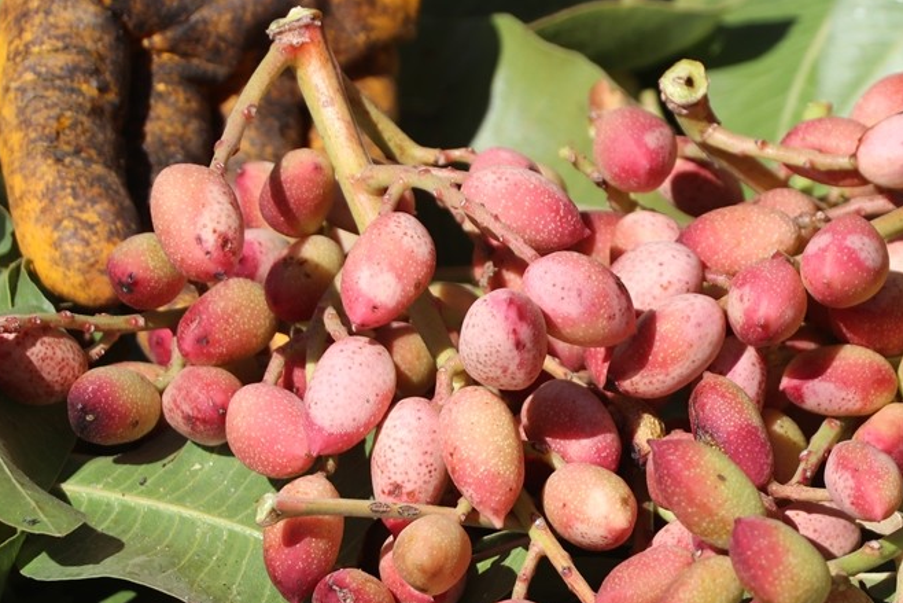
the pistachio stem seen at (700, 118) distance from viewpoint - 42 cm
